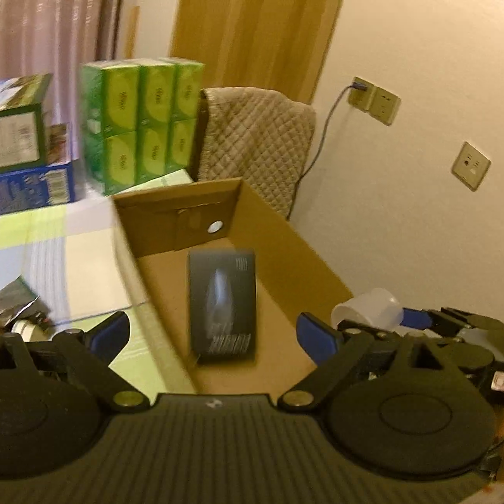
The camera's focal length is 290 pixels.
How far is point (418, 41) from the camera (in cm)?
46.2
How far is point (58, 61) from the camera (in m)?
1.027
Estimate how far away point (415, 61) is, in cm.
49.5
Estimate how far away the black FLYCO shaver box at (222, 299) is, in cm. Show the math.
True size ~ 13.3 cm
Edges: (221, 249), (224, 358)
Size in the image = sqrt((224 - 221)**2 + (358 - 249)**2) = 109 px
Depth = focal length * true size / size in the image = 290 * 13.3 / 109 = 35.4 cm
